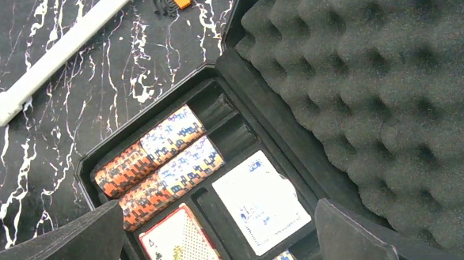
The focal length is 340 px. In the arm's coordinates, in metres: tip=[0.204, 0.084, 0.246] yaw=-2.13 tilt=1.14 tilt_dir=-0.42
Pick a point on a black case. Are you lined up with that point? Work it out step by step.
Black case: at (260, 126)
Where the gripper would land if lowered straight down: (280, 229)
Error right in the image ≈ -0.014 m
Error up in the image ≈ 0.105 m
Image right, in the arm's axes = (cos(yaw), sin(yaw)) = (cos(-2.13), sin(-2.13)) = (-0.531, -0.848)
Image up, in the arm's axes = (-sin(yaw), cos(yaw)) = (0.848, -0.531)
Move = error right * image right + error up * image up = -0.014 * (-0.531, -0.848) + 0.105 * (0.848, -0.531) = (0.096, -0.044) m
New position = tip + move = (0.204, 0.084) + (0.096, -0.044) = (0.300, 0.040) m
Distance to move = sqrt(0.096^2 + (-0.044)^2) = 0.106 m
Lined up (within 0.02 m)? 0.106 >= 0.02, so no
